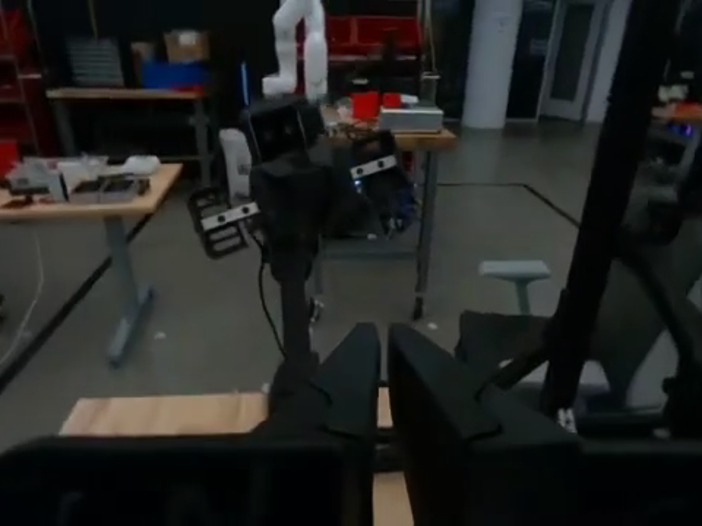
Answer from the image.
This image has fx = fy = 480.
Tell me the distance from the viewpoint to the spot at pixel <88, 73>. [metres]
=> 4.477 metres
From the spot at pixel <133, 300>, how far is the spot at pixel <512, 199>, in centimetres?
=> 356.7 centimetres
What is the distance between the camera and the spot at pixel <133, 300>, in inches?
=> 102.5 inches
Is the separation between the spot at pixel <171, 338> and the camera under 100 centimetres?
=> No
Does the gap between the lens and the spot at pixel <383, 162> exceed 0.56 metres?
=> No
